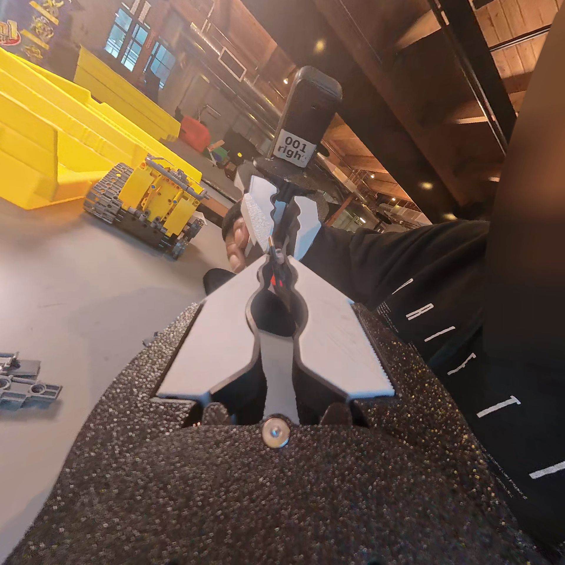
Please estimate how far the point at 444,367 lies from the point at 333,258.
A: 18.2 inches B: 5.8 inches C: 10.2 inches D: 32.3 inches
C: 10.2 inches

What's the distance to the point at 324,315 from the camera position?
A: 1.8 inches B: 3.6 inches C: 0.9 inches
B: 3.6 inches

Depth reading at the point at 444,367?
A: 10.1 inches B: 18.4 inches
A: 10.1 inches

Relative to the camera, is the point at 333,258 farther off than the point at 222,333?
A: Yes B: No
A: Yes

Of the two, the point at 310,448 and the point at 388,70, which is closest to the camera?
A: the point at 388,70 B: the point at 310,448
B: the point at 310,448

